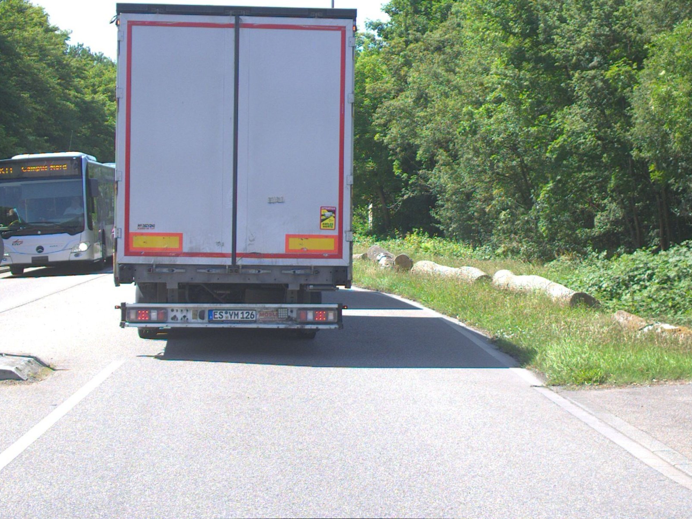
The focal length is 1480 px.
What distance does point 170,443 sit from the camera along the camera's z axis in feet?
33.3

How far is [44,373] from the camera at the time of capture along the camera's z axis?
45.3 feet

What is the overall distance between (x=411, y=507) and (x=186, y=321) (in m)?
7.89

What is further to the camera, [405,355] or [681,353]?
[405,355]

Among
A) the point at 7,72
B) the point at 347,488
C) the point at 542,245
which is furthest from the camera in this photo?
the point at 7,72

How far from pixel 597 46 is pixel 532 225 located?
6.56 metres

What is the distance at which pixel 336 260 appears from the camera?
15437mm

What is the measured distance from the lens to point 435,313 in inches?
934

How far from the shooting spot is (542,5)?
1496 inches

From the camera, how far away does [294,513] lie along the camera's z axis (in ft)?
25.5

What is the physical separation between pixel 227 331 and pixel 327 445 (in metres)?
5.61

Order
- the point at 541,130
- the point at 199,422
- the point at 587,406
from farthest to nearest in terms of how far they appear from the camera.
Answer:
the point at 541,130, the point at 587,406, the point at 199,422

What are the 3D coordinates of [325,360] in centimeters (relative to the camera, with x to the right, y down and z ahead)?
(-22, 109, 1604)

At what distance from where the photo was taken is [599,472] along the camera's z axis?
9273 mm

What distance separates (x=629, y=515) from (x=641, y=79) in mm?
27507

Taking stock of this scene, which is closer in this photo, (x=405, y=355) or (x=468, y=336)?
(x=405, y=355)

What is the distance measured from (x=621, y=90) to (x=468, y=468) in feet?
89.6

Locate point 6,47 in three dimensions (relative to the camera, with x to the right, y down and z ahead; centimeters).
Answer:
(-1677, -1040, 7302)

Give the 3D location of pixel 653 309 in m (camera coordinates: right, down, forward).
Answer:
(4.66, 0.75, 22.52)

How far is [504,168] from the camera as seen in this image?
146 ft

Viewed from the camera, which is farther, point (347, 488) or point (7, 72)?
point (7, 72)

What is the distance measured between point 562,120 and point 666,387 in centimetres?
2670

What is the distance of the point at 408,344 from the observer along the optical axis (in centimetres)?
1817
